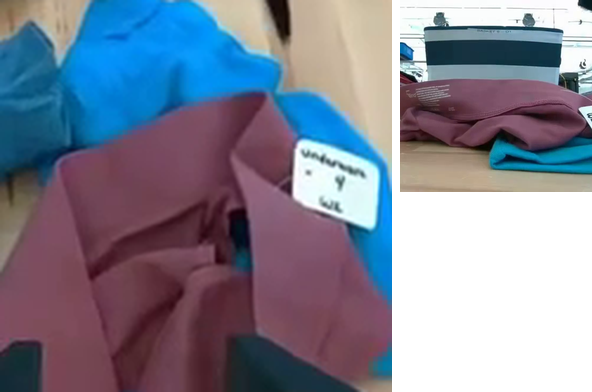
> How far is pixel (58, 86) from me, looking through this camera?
around 412 mm
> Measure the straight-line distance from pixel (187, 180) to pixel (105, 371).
around 97 mm
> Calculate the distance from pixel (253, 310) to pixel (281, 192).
around 60 mm
